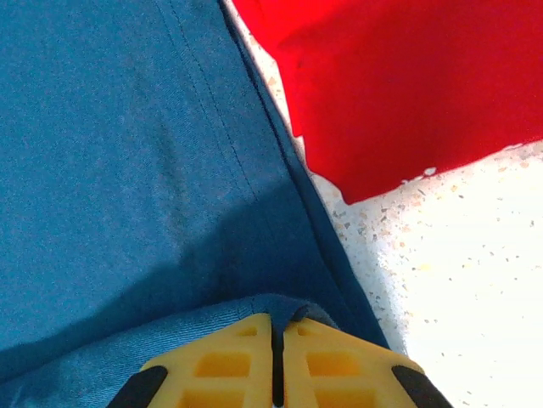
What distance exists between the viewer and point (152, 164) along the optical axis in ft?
0.528

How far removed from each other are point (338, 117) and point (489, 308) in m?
0.089

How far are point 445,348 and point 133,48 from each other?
0.186 meters

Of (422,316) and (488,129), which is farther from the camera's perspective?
(422,316)

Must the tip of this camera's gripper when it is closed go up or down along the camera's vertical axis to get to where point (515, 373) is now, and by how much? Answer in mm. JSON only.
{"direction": "down", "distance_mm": 26}

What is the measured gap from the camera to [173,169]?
0.517ft

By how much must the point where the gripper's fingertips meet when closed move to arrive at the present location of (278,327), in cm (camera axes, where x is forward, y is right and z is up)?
(-1.3, 0.0, 0.6)

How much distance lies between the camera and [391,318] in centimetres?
13.4

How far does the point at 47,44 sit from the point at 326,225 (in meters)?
0.173

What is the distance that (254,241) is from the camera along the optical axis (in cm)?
14.9

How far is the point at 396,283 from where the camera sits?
0.429ft

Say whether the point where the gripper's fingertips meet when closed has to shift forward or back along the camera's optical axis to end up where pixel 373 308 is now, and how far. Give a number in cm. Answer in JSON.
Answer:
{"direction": "forward", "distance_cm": 4.4}

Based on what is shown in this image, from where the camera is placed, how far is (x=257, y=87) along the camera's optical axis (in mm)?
136

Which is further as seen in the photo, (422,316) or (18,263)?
(18,263)

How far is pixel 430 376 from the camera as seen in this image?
13.3 cm

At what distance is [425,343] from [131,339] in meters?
0.138

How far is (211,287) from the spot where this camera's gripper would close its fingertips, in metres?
0.077

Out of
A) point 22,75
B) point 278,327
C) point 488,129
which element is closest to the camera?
point 278,327

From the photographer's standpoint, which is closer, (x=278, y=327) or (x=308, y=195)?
(x=278, y=327)

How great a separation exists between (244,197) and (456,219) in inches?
3.29

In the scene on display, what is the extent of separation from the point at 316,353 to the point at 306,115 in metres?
0.087

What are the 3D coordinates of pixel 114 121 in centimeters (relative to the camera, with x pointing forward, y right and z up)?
(16.6, -8.0, 4.3)

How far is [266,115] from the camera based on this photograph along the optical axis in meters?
0.137

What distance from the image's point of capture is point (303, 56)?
4.70 inches

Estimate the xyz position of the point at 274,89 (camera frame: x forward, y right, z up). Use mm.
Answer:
(134, 1, 48)

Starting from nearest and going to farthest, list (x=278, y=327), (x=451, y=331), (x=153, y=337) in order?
(x=278, y=327) → (x=451, y=331) → (x=153, y=337)

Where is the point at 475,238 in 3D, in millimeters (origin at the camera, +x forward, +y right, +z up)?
(117, 72, -11)
